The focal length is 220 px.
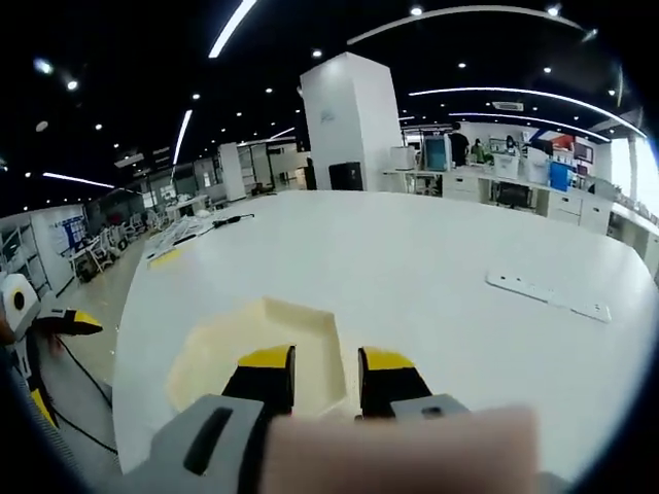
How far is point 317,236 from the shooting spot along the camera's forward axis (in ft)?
1.962

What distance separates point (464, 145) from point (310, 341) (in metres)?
4.622

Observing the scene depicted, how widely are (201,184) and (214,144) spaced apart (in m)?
1.305

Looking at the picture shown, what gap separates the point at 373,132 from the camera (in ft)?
8.380

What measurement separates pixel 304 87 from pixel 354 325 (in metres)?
3.646

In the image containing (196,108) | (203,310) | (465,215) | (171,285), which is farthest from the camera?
(196,108)

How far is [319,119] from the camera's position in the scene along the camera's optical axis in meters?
2.803

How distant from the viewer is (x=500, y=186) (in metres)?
2.119

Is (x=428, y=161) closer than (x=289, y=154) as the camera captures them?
Yes

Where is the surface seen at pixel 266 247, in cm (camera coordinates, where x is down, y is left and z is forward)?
(-1.1, 16.6, 57.6)

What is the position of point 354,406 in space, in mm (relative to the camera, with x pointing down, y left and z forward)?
(143, -25, 163)

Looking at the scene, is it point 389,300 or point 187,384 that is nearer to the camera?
point 187,384

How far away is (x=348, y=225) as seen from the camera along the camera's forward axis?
64.0cm

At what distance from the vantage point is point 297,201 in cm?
117.4

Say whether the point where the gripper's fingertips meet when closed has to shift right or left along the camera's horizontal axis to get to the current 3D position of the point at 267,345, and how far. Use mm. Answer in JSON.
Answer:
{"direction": "left", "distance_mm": 85}

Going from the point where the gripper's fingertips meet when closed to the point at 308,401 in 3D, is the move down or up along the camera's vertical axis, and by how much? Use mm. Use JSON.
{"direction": "down", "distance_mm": 84}

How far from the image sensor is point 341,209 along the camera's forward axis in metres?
0.854

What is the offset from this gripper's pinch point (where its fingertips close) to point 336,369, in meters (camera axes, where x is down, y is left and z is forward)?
(0.061, 0.002, 0.064)

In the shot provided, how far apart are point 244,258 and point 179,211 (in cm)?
518.3

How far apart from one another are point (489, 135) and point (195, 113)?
7501 mm

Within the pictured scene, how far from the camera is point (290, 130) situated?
5065 mm

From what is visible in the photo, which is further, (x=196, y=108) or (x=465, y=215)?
(x=196, y=108)

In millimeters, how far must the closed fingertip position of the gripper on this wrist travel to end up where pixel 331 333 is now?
112

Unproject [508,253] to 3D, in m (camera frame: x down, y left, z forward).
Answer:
(0.004, -0.388, 0.347)

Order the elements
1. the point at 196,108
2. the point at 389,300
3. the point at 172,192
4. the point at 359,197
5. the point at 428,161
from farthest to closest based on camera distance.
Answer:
the point at 172,192, the point at 196,108, the point at 428,161, the point at 359,197, the point at 389,300

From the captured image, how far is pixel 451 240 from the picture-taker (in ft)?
1.481
